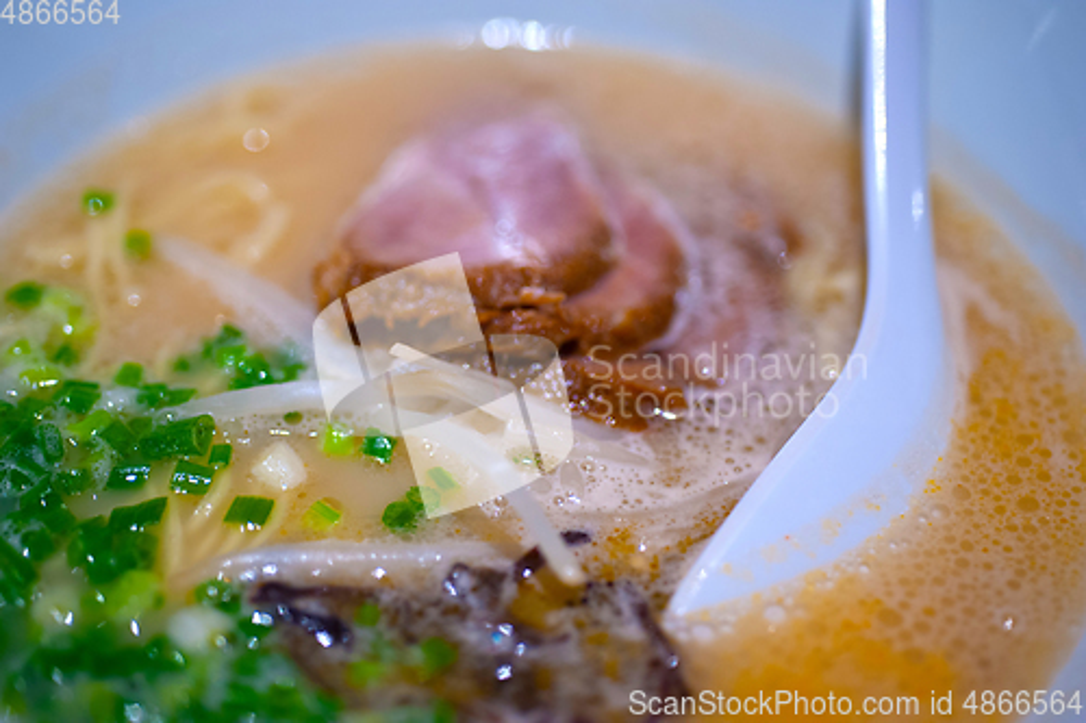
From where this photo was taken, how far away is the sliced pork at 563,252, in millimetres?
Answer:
173 mm
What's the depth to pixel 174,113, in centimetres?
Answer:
20.4 cm
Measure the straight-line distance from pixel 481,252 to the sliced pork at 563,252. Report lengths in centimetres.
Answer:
1.4 cm
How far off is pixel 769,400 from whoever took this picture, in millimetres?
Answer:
165 mm
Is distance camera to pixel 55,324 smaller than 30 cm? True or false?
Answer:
true
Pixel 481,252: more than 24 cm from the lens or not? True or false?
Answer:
false
